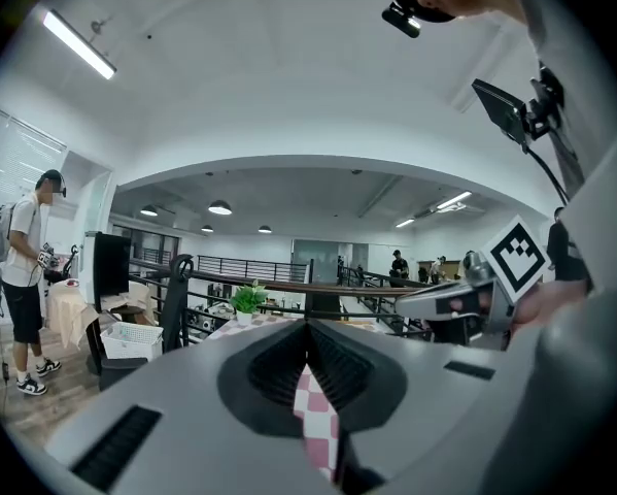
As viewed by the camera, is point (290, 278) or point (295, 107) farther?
point (290, 278)

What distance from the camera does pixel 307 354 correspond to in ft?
0.331

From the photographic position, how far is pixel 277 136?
4.463 ft

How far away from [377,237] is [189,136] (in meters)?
6.477

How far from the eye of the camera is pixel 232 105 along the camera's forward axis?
1.469 m

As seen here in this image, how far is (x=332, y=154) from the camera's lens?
1.304 meters

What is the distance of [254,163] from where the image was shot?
1454mm

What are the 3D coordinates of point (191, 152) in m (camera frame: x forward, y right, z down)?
(1.428, -1.423, -1.157)

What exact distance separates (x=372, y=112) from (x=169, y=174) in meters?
2.632

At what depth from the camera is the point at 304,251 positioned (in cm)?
671.6

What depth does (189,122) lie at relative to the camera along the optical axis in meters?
1.511

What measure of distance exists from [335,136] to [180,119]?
241.8 cm

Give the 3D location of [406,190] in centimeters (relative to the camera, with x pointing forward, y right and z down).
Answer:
(398.5, 286.8, -165.3)

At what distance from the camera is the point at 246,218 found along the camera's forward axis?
6.294 m

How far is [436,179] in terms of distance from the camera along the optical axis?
137.7 cm

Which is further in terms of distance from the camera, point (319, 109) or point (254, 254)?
point (254, 254)

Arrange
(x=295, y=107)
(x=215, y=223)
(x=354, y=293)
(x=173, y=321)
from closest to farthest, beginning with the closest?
(x=173, y=321), (x=354, y=293), (x=295, y=107), (x=215, y=223)

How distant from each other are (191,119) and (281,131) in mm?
1581

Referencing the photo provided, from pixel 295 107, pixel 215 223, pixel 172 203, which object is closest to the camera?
pixel 295 107

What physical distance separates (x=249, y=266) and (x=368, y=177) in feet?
19.336

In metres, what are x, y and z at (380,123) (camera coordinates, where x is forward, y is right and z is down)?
(1.330, 0.792, -1.338)

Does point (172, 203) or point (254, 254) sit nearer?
point (172, 203)

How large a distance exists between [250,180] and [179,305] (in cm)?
429.6
